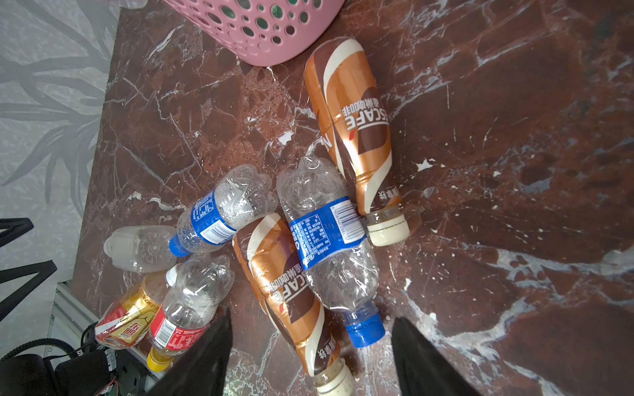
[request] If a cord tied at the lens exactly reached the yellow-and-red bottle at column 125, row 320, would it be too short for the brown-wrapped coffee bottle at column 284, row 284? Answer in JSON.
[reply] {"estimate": "no"}
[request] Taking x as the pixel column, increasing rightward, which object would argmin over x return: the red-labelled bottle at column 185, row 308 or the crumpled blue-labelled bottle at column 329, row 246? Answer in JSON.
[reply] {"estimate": "the red-labelled bottle"}
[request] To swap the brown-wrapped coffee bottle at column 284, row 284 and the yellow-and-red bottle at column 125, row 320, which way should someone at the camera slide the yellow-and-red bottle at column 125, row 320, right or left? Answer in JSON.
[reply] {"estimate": "right"}
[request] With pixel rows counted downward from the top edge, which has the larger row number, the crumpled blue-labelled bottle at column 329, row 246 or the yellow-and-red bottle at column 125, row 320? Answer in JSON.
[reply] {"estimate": "the yellow-and-red bottle"}
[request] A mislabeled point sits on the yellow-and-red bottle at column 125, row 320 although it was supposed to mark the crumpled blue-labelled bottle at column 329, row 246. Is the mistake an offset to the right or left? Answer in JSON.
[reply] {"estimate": "left"}
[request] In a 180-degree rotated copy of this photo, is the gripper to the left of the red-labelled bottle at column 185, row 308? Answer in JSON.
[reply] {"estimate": "yes"}
